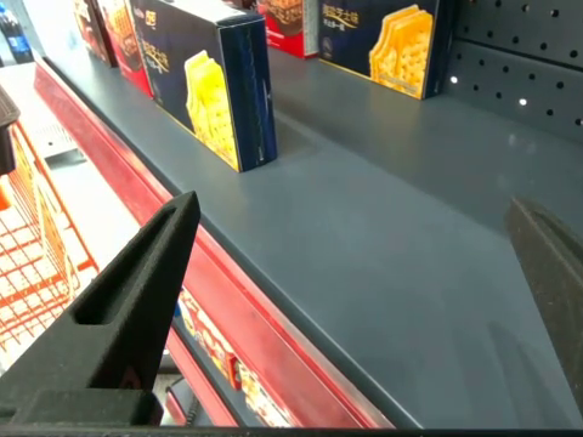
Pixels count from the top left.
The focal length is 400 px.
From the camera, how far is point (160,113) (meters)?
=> About 0.408 meters
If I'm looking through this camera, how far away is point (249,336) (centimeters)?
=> About 25.1 centimeters
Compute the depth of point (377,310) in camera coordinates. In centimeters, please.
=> About 22.0 centimeters
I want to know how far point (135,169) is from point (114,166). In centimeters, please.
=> About 5.0 centimeters
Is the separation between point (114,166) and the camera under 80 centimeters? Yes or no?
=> Yes
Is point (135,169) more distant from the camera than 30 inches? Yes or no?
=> No
